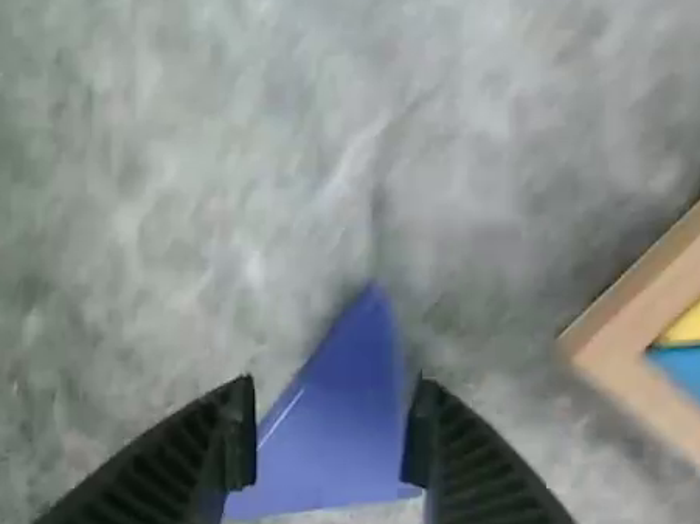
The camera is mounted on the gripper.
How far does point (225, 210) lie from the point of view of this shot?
0.135 m

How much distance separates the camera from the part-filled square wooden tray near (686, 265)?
0.133 m

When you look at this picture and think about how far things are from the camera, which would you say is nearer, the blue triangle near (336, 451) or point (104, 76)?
point (104, 76)

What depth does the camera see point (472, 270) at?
0.141 m

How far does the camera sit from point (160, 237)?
0.136 m

